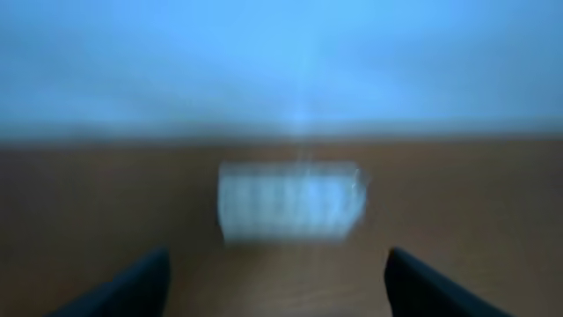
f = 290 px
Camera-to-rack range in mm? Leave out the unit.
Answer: 348
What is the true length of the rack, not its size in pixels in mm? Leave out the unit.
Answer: 185
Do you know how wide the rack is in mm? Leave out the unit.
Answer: 126
